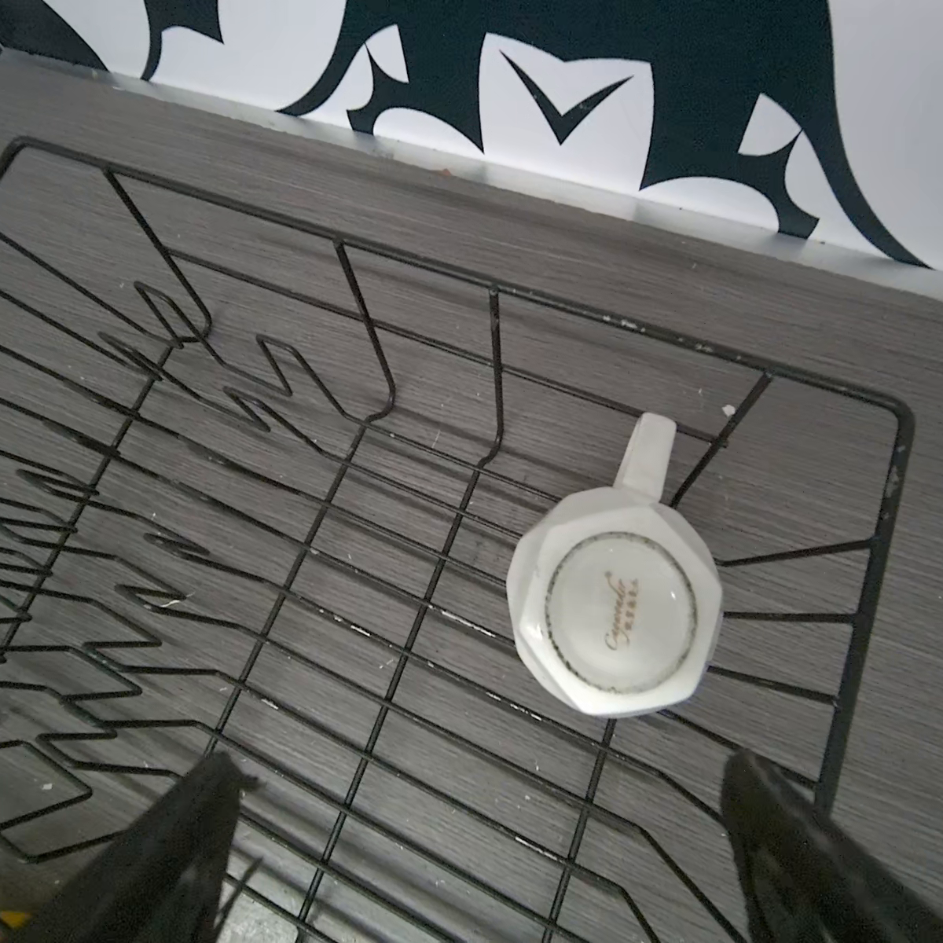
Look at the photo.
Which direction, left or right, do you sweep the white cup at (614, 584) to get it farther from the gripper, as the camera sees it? right
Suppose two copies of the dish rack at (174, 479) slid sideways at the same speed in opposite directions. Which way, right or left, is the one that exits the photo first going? left
